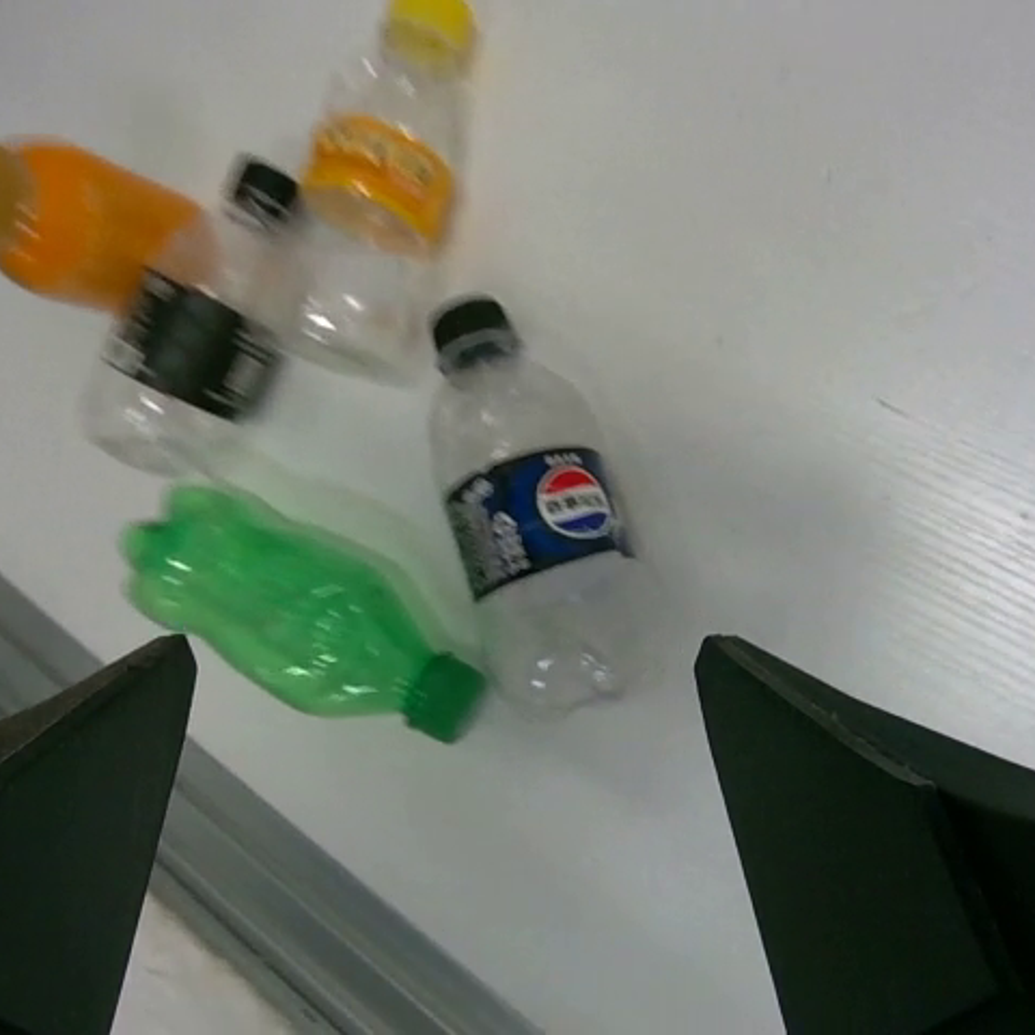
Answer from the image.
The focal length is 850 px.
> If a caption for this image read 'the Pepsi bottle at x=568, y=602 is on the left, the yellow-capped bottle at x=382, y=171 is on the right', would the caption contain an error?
yes
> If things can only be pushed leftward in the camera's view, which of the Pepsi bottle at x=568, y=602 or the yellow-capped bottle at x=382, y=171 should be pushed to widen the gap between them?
the yellow-capped bottle
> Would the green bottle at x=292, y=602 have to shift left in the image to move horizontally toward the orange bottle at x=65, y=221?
yes
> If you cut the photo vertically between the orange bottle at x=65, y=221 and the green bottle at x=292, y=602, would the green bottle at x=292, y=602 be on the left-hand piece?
no
